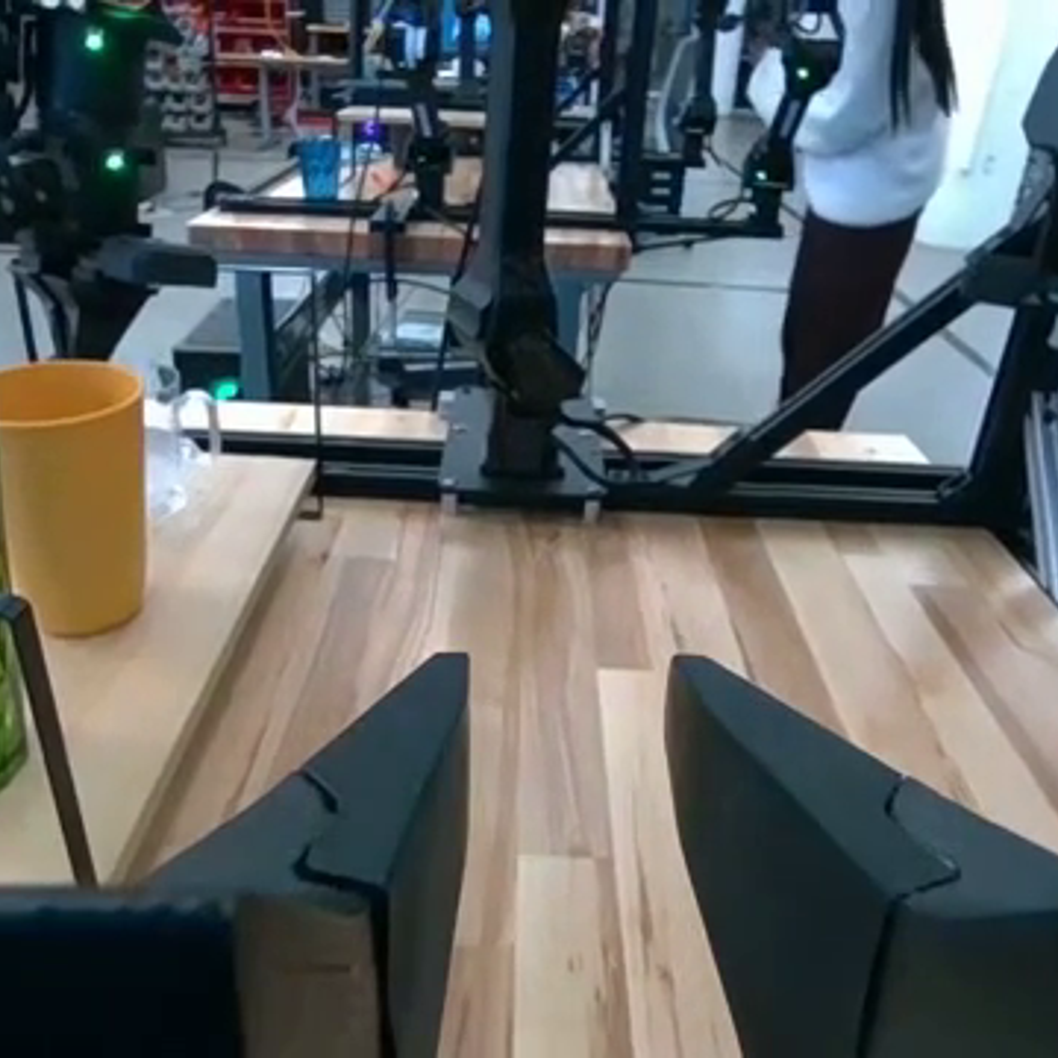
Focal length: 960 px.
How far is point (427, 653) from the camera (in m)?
0.57
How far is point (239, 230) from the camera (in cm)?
164.7
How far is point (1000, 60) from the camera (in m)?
4.61
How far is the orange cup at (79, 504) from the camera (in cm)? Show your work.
Actual span ≈ 13.6 cm
Edges: (58, 363), (99, 630)
Span in pixels = √((99 - 58)² + (630 - 363)²) = 270 px
Depth = focal length · actual span / span in pixels = 960 · 13.6 / 270 = 48.4 cm
